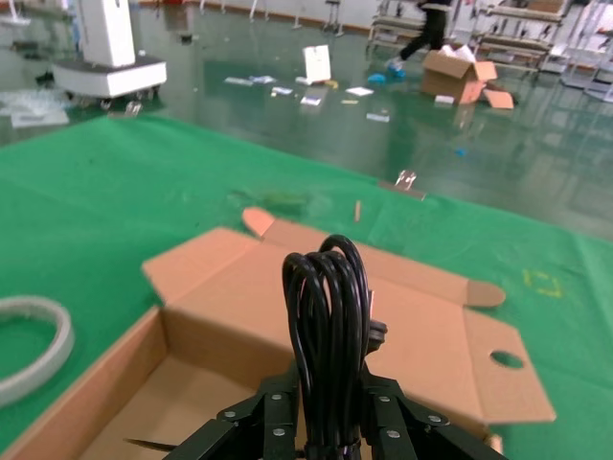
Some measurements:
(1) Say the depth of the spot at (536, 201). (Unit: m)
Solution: around 2.45 metres
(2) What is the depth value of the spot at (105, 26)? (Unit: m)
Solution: around 2.40 metres
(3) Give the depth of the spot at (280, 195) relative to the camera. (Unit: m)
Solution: around 0.53 metres
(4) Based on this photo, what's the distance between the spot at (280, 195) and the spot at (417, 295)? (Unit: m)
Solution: around 0.24 metres
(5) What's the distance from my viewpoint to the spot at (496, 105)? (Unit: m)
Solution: around 4.00 metres
